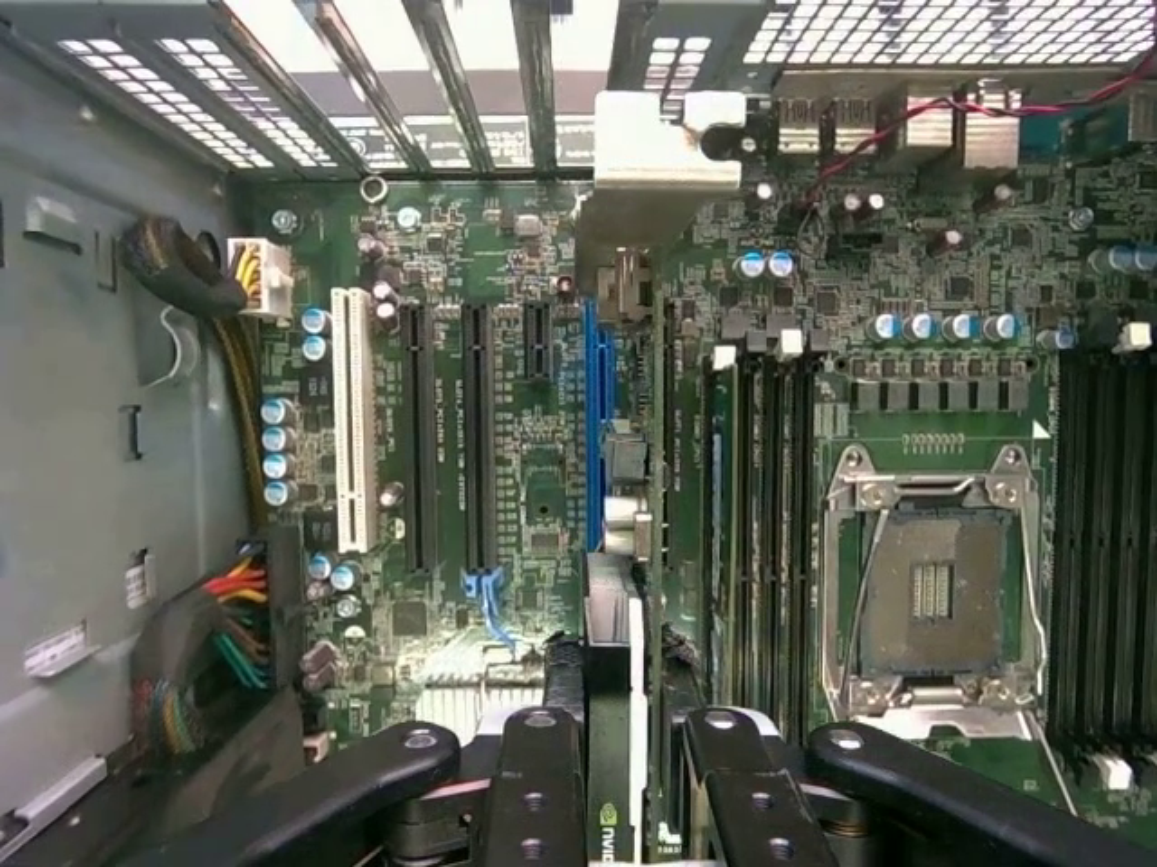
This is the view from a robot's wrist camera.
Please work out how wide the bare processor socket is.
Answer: 7.4 cm
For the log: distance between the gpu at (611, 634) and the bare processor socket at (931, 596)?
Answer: 16.5 cm
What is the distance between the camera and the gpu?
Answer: 13.3 cm
